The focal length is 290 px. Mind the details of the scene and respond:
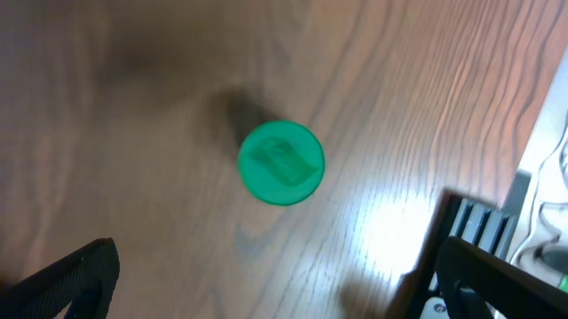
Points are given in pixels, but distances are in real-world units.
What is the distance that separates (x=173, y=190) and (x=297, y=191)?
0.15 m

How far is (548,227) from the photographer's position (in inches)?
12.46

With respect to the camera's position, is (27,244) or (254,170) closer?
(254,170)

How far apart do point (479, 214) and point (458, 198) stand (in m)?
0.03

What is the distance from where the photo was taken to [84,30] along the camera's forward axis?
0.936 ft

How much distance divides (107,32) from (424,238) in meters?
0.39

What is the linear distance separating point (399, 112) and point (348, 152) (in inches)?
2.70

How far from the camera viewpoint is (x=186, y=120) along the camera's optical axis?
295 millimetres

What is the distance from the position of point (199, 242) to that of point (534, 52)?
40.9 centimetres

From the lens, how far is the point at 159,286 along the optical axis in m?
0.31

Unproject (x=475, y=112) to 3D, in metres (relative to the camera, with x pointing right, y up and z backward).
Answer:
(0.207, 0.049, -0.304)

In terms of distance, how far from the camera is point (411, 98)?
302mm

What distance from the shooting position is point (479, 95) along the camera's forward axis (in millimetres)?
303

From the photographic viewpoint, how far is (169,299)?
12.14 inches

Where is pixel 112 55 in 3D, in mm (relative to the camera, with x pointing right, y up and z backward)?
(-171, 104, -288)

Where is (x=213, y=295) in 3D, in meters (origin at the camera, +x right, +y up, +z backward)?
(-0.073, -0.149, -0.309)

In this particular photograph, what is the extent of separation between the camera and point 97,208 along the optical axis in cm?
29.8

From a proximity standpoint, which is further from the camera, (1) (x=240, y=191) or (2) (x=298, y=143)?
(1) (x=240, y=191)

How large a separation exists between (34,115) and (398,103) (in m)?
0.38

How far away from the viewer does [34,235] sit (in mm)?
298

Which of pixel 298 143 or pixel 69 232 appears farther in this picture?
pixel 69 232
